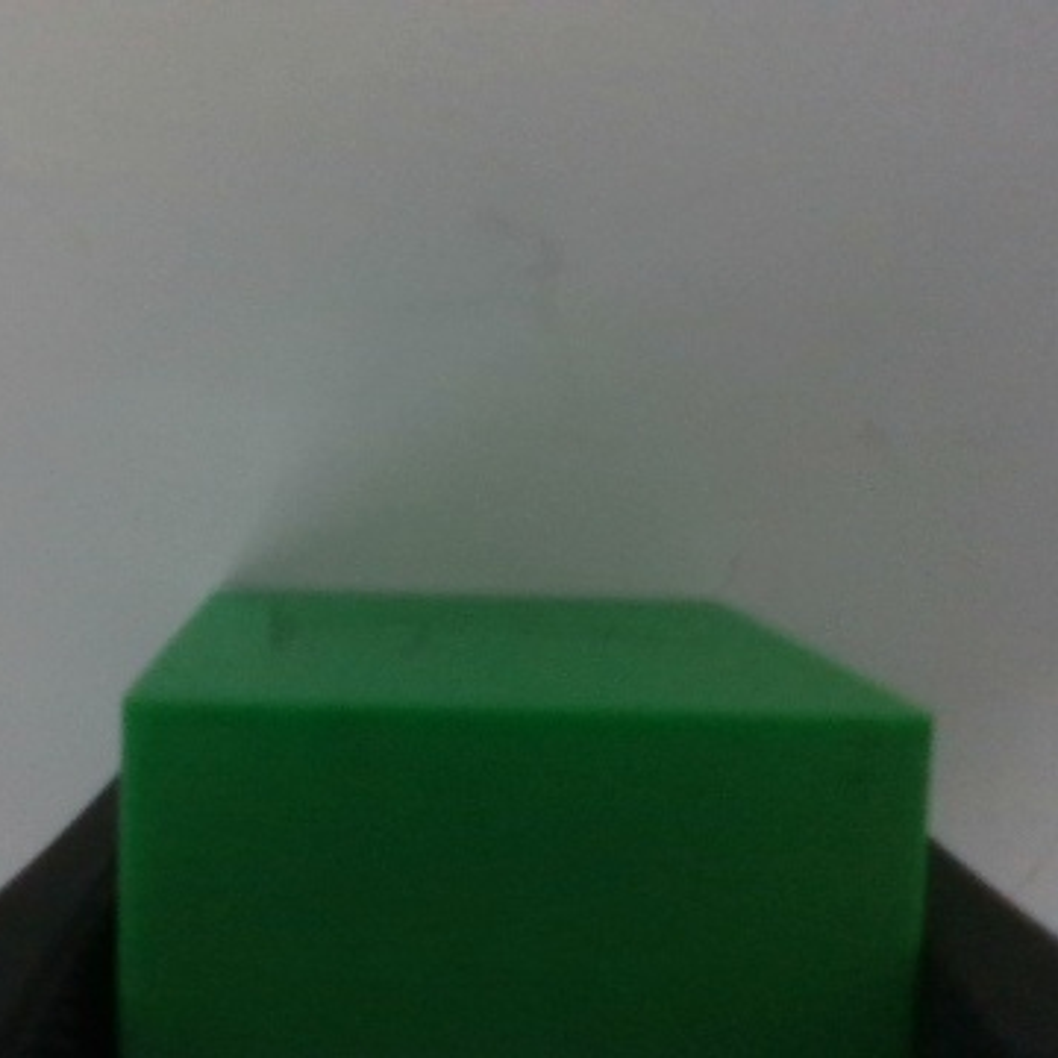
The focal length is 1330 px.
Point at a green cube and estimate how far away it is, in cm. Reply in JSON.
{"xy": [524, 824], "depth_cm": 8.6}
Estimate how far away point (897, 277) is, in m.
0.128
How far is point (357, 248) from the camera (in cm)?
12.2
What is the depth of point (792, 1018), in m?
0.088
